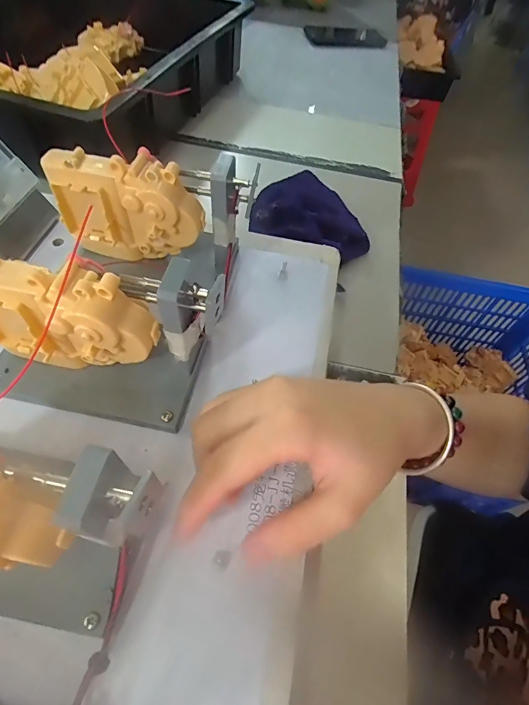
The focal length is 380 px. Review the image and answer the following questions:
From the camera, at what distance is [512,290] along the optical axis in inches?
36.72

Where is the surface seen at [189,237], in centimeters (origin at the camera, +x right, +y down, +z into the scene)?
(-5.0, -7.7, 25.6)

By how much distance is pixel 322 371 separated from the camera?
0.258 meters

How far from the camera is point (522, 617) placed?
272 mm

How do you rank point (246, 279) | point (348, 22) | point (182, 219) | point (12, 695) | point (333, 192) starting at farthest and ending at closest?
point (348, 22) → point (333, 192) → point (246, 279) → point (182, 219) → point (12, 695)

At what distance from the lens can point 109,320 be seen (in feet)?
0.599

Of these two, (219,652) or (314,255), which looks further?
(314,255)

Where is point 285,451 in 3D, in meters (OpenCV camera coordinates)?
(0.010, 0.044, 0.170)

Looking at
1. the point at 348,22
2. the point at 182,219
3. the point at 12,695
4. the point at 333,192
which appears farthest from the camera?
the point at 348,22

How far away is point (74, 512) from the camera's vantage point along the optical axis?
12.7 cm

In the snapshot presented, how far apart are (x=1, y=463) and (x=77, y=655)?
0.322 ft

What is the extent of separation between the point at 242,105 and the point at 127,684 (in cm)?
71.2

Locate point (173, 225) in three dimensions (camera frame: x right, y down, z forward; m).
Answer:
(-0.059, -0.082, 0.246)

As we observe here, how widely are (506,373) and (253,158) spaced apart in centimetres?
91.2

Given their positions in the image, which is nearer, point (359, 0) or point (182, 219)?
point (182, 219)

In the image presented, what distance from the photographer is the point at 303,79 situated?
0.883 metres

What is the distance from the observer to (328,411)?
18.4 cm

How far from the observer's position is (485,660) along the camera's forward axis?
294mm

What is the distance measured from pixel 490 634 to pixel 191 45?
0.778 m

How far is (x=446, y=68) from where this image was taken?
4.343 feet

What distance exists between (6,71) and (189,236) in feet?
1.213

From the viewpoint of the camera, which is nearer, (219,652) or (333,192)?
(219,652)

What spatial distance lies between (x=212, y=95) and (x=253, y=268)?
18.36 inches
